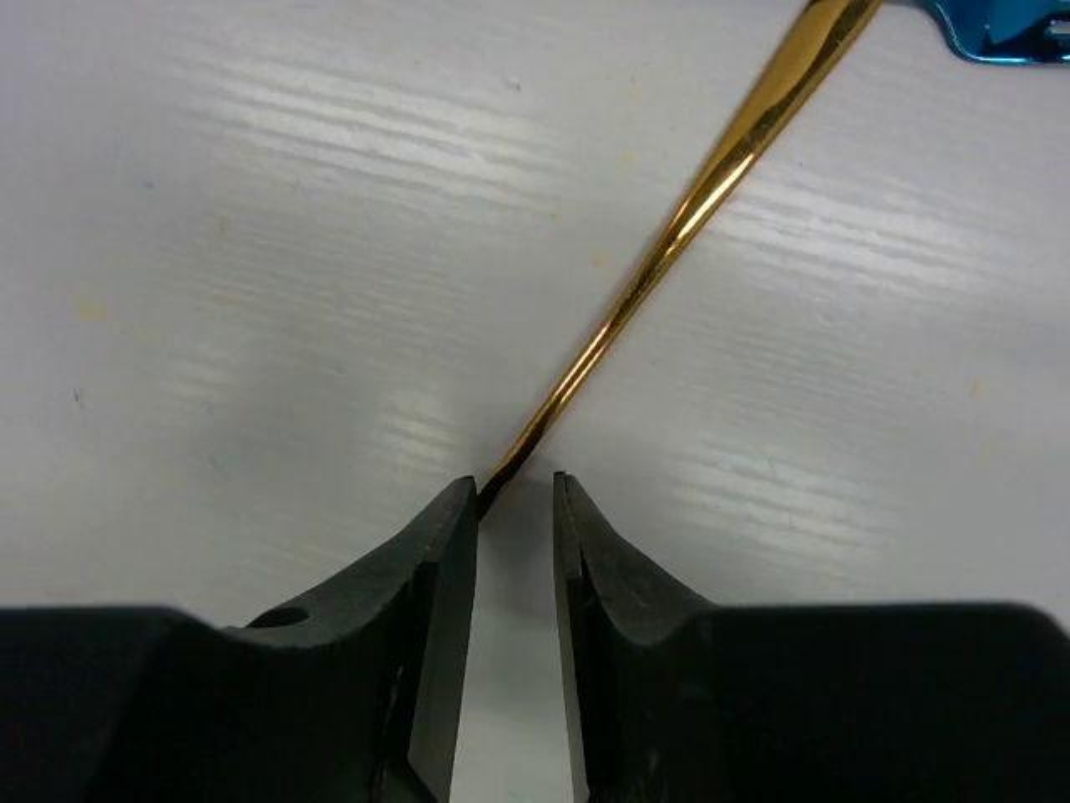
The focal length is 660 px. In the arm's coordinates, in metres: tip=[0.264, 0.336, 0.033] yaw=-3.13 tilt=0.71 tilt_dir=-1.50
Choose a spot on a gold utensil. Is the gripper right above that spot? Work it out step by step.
Gold utensil: at (826, 29)
Spot straight below the gripper: (516, 485)
Error right in the image ≈ 0.063 m
Error up in the image ≈ 0.094 m
Image right, in the arm's axes = (cos(yaw), sin(yaw)) = (cos(-3.13), sin(-3.13)) = (-1.000, -0.012)
Image up, in the arm's axes = (-sin(yaw), cos(yaw)) = (0.012, -1.000)
Move = error right * image right + error up * image up = 0.063 * (-1.000, -0.012) + 0.094 * (0.012, -1.000) = (-0.062, -0.095) m
Target = tip + move = (0.264, 0.336) + (-0.062, -0.095) = (0.202, 0.241) m
Distance to move = sqrt((-0.062)^2 + (-0.095)^2) = 0.113 m
Lined up (within 0.02 m)? 0.113 >= 0.02, so no
